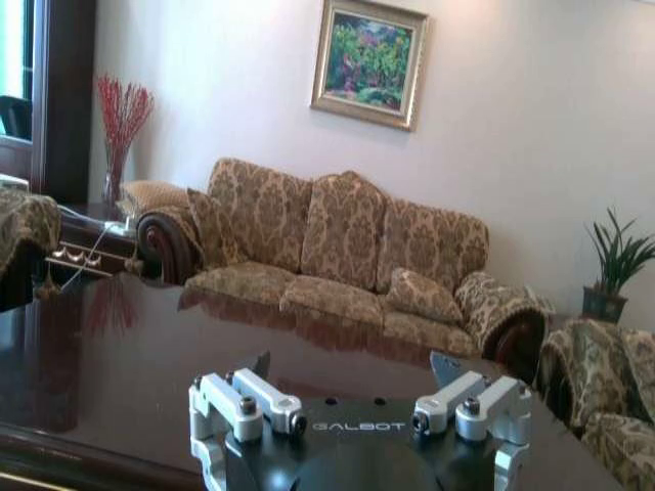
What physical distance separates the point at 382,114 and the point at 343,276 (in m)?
1.006

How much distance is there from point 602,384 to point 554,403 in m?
0.291

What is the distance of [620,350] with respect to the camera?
54.98 inches

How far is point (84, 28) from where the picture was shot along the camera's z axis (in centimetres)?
252.9

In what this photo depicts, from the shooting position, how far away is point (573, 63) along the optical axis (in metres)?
2.454

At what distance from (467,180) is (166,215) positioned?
2.111 m

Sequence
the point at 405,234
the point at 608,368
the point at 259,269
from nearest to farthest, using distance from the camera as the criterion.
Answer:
the point at 608,368, the point at 259,269, the point at 405,234

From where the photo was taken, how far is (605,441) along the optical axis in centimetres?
124.4

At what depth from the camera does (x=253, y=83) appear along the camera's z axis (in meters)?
2.611

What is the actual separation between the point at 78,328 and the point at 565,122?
3.066 metres

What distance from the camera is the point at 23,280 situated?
137.2cm

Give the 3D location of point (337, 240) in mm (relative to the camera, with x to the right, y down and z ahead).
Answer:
(48, -49, 2333)

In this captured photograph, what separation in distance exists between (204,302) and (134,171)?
74.15 inches

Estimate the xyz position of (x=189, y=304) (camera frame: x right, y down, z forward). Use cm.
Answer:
(-54.4, 15.7, 128.4)

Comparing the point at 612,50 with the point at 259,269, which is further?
the point at 612,50

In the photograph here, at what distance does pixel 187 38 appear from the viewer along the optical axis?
261.3 centimetres

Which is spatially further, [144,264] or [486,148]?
[486,148]

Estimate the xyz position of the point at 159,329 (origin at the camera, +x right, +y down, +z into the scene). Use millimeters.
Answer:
(-540, 189, 1044)

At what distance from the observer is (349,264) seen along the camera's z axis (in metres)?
2.319

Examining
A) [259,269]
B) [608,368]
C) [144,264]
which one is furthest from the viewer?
[259,269]

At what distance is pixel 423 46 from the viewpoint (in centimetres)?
247.8

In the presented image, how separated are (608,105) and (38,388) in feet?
11.076

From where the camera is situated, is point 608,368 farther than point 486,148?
No
